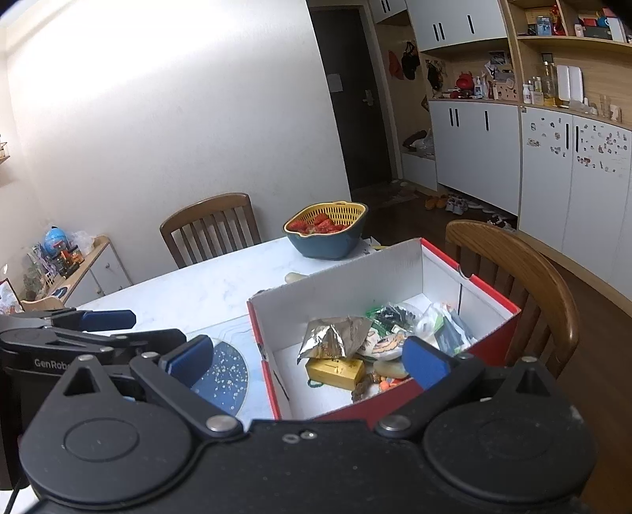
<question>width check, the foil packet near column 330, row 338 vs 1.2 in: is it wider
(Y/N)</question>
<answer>Y</answer>
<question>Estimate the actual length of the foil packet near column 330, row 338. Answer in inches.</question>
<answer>3.4 in or so.</answer>
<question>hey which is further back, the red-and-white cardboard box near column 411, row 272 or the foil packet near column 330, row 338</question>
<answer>The red-and-white cardboard box lies farther out.</answer>
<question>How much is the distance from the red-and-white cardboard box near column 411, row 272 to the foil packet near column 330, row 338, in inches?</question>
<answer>It's about 7.5 in.</answer>
